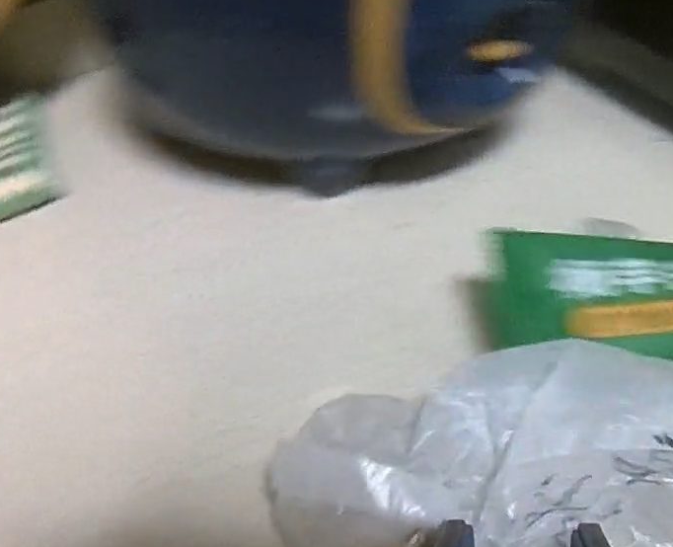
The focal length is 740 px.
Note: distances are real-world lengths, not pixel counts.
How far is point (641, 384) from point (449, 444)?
5.1 centimetres

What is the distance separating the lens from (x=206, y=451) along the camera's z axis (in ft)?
0.68

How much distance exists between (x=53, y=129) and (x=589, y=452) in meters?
0.33

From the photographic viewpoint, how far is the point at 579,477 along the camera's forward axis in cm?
14.7

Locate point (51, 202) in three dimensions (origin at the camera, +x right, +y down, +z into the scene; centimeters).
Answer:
(-13.0, -3.4, 31.4)

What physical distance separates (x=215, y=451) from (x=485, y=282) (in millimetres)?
117

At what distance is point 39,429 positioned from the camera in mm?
214

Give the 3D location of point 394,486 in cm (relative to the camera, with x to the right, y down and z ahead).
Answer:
(1.1, 4.4, 14.8)

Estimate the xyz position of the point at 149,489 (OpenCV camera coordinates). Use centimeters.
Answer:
(-5.5, 5.8, 19.7)

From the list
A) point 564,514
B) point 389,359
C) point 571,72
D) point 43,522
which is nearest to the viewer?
point 564,514

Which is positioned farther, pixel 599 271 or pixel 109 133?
pixel 109 133

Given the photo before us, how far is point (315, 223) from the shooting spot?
0.29 m

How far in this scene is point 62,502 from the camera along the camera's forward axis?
0.19 meters

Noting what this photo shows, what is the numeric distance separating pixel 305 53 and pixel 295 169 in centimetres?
6.9

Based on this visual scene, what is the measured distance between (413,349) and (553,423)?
8.7 centimetres

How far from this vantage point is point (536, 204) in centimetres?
30.7

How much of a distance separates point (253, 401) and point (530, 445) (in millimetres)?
98

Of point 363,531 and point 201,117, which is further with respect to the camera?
point 201,117

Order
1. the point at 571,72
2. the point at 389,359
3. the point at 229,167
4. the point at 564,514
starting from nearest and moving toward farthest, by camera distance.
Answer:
the point at 564,514 < the point at 389,359 < the point at 229,167 < the point at 571,72

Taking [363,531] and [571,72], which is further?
[571,72]

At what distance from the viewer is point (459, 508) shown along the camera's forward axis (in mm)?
144

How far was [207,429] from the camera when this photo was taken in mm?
214

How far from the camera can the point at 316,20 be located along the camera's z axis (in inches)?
9.30
